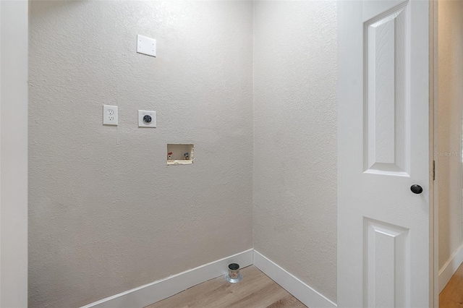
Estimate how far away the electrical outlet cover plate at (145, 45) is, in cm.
137.0
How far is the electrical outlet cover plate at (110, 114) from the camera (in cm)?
126.2
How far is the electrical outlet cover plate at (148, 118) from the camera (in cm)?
137.7
